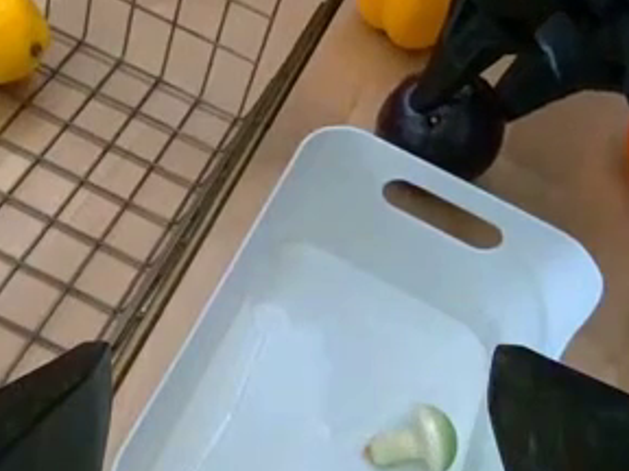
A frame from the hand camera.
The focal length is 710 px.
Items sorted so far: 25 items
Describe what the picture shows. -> A white tray holding a small green and cream mushroom-shaped item sits on a light brown surface beside a wire basket, with a black gripper at a dark purple round object near the tray and yellow items close by.
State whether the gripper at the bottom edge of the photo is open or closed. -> It is open.
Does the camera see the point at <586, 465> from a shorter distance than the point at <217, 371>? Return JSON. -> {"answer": true}
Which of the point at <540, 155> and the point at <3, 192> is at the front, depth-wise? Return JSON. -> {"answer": "point at <3, 192>"}
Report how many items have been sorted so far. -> 25 items
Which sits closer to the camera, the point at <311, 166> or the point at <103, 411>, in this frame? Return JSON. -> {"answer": "point at <103, 411>"}
